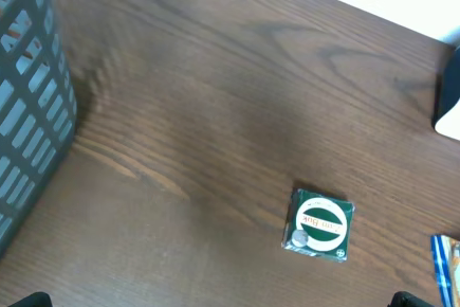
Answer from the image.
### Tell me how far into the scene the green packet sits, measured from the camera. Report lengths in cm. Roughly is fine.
36

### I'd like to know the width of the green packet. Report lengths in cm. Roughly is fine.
6

